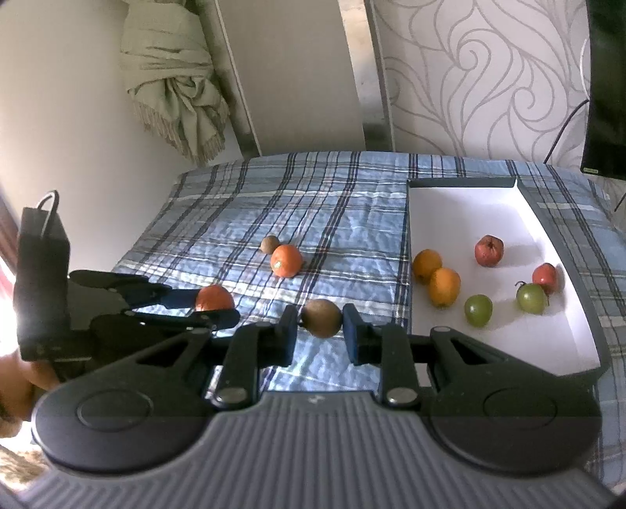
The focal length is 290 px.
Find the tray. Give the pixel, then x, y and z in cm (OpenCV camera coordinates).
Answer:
(462, 204), at (20.5, -5.2, 37.4)

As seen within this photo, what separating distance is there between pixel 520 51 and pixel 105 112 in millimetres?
922

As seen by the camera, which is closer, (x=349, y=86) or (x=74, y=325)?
(x=74, y=325)

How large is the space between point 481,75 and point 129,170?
0.82 meters

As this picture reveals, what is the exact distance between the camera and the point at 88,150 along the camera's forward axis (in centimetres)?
47.8

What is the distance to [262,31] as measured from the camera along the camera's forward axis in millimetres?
520

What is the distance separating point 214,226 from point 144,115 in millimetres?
332

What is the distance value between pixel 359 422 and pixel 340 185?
469mm

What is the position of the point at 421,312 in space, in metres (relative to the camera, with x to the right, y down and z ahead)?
(0.099, 0.068, 0.257)

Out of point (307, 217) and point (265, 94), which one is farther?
point (265, 94)

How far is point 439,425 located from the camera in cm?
4.5

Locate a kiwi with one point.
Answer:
(321, 318)

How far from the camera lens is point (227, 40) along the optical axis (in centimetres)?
55.0

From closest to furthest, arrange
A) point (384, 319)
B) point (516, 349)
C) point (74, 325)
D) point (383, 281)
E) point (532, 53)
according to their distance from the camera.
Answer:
1. point (74, 325)
2. point (516, 349)
3. point (384, 319)
4. point (383, 281)
5. point (532, 53)

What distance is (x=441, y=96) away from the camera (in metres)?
0.54

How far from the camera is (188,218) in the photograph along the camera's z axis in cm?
53.0

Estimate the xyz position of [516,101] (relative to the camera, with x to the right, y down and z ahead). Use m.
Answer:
(0.430, -0.300, 0.467)

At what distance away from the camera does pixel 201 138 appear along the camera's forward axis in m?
0.65

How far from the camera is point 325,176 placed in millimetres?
523
